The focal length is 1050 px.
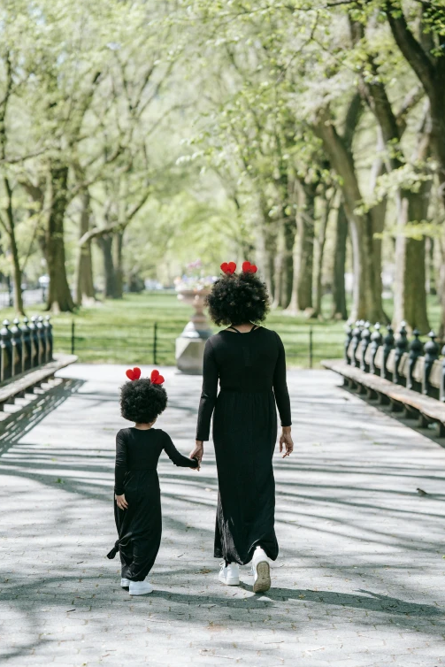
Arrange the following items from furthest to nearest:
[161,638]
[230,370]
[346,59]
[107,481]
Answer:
[346,59] > [107,481] > [230,370] > [161,638]

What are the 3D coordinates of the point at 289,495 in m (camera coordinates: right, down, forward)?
(0.57, 1.39, 8.93)

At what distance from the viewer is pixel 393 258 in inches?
3001

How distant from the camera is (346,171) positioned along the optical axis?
2869 cm

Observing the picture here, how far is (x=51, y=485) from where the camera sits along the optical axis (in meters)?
9.16

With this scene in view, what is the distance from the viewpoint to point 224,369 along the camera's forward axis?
19.9ft

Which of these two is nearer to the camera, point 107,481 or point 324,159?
point 107,481

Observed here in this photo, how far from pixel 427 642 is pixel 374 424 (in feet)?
30.1

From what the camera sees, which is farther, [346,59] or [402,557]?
[346,59]

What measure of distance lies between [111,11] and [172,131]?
15.9 metres

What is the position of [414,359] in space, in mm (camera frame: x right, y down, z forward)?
(2678, 364, 14587)

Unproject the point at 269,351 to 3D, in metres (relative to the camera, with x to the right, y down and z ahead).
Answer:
(0.27, 0.11, 6.06)

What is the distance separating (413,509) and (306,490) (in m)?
1.12

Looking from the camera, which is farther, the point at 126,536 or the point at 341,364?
the point at 341,364

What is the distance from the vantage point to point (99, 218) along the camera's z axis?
74.9 meters

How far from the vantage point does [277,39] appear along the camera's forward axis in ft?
61.9

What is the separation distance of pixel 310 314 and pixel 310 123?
16.3 m

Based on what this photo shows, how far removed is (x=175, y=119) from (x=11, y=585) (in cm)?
4497

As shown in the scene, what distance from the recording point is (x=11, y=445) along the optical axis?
11565mm

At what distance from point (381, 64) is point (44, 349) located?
8750mm

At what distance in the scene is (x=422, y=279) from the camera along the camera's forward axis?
2676cm

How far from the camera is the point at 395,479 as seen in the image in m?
9.81

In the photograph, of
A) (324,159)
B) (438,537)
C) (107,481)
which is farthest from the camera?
(324,159)
